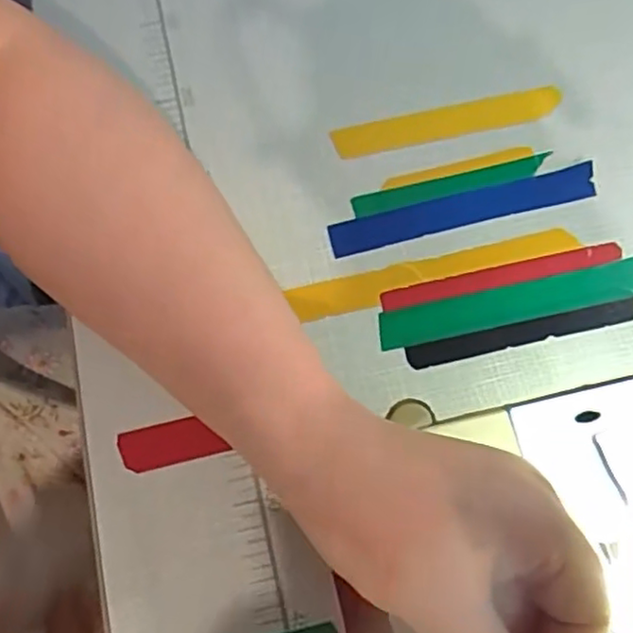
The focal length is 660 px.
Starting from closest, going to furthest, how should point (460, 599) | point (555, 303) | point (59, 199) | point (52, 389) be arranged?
point (460, 599) → point (59, 199) → point (555, 303) → point (52, 389)

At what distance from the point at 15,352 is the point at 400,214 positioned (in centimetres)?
28.4

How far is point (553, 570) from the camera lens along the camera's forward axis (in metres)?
0.197

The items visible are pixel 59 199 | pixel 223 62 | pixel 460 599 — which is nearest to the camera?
pixel 460 599

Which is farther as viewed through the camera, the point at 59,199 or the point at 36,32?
the point at 36,32

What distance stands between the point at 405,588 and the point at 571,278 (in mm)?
162

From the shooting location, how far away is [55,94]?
246 millimetres

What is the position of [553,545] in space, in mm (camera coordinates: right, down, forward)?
(70, 68, 198)

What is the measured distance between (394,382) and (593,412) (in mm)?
83

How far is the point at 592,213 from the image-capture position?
0.302m

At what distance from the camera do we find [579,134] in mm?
312

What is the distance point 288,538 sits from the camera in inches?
10.33

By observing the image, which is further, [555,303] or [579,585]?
[555,303]

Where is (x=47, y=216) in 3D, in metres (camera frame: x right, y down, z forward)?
(-0.095, -0.035, 0.235)

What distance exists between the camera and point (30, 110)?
241 millimetres

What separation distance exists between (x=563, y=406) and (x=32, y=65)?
24.8 centimetres

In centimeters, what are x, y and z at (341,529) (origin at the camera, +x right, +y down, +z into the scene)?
(0.8, 6.5, 20.3)

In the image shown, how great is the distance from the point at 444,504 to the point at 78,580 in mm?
305

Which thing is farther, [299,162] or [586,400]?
[299,162]

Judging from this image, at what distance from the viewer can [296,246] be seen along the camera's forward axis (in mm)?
299

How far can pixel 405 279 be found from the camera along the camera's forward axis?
0.963 ft

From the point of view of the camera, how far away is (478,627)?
195 mm

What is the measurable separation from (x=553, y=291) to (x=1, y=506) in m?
0.346
